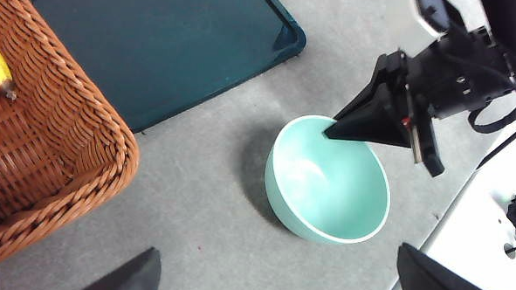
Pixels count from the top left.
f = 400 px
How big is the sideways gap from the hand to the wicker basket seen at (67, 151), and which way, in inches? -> 6.1 in left.
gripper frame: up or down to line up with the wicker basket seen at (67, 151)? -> Down.
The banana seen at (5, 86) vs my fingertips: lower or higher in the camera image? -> Higher.
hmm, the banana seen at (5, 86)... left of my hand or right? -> Left.
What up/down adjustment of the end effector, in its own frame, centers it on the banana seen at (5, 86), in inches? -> 1.0 in up.
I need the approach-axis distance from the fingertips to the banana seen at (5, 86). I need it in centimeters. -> 16.3 cm.
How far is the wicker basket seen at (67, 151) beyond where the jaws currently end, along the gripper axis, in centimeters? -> 16.9 cm.
